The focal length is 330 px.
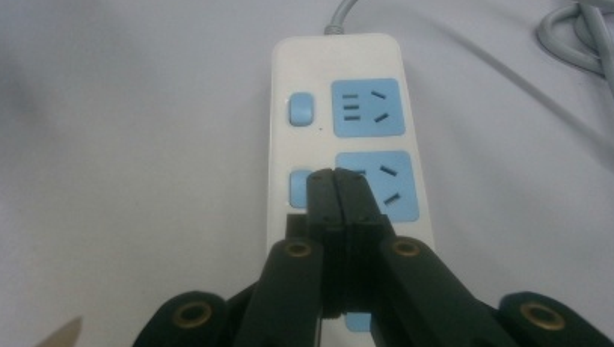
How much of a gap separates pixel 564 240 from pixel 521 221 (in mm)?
22

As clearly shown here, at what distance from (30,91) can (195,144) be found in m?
0.122

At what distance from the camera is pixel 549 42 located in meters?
0.209

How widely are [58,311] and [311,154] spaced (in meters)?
0.146

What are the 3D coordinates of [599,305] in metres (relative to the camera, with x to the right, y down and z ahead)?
(0.136, 0.061, 0.153)

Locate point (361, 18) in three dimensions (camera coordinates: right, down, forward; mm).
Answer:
(37, -107, 226)

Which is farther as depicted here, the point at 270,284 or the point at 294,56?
the point at 294,56

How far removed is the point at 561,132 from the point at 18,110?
330 millimetres

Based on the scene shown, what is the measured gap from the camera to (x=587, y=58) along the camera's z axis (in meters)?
0.201

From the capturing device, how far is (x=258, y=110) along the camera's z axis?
19.9cm

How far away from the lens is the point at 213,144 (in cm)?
19.1

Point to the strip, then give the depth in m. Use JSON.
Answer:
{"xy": [346, 61], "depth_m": 0.176}

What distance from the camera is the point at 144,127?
0.648 ft

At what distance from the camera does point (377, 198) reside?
0.144m

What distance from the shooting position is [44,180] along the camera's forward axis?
186 millimetres

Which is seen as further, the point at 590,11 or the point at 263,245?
the point at 590,11

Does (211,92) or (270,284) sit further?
(211,92)

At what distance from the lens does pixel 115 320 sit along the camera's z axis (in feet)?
0.512
